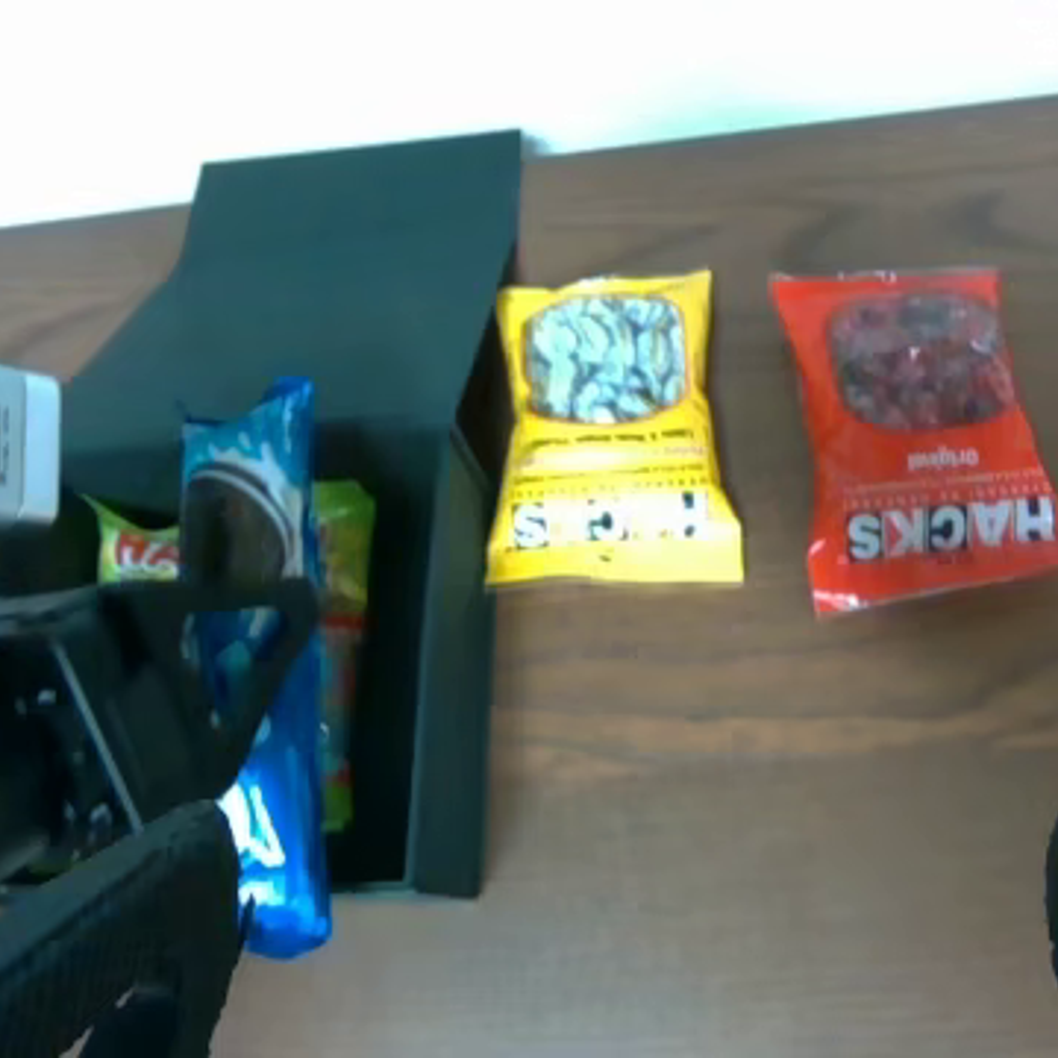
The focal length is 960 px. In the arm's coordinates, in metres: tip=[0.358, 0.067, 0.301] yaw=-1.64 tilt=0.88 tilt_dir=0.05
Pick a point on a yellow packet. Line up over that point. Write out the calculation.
Yellow packet: at (615, 504)
Spot straight below the gripper: (737, 952)
Offset right in the picture ≈ -0.047 m
Offset up in the picture ≈ 0.184 m
Picture right, in the arm's axes = (cos(yaw), sin(yaw)) = (cos(-1.64), sin(-1.64)) = (-0.069, -0.998)
Picture up, in the arm's axes = (-sin(yaw), cos(yaw)) = (0.998, -0.069)
Move = offset right × picture right + offset up × picture up = -0.047 × (-0.069, -0.998) + 0.184 × (0.998, -0.069) = (0.187, 0.034) m
New position = tip + move = (0.358, 0.067) + (0.187, 0.034) = (0.545, 0.101) m
Length of the move = √(0.187² + 0.034²) = 0.190 m
Lined up before moving (within 0.02 m)? 0.190 ≥ 0.02, so no
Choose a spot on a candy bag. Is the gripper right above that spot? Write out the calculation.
Candy bag: at (941, 515)
Spot straight below the gripper: (737, 952)
Offset right in the picture ≈ 0.095 m
Offset up in the picture ≈ 0.172 m
Picture right, in the arm's axes = (cos(yaw), sin(yaw)) = (cos(-1.64), sin(-1.64)) = (-0.069, -0.998)
Picture up, in the arm's axes = (-sin(yaw), cos(yaw)) = (0.998, -0.069)
Move = offset right × picture right + offset up × picture up = 0.095 × (-0.069, -0.998) + 0.172 × (0.998, -0.069) = (0.165, -0.107) m
New position = tip + move = (0.358, 0.067) + (0.165, -0.107) = (0.523, -0.040) m
Length of the move = √(0.165² + (-0.107)²) = 0.197 m
Lined up (within 0.02 m)? 0.197 ≥ 0.02, so no
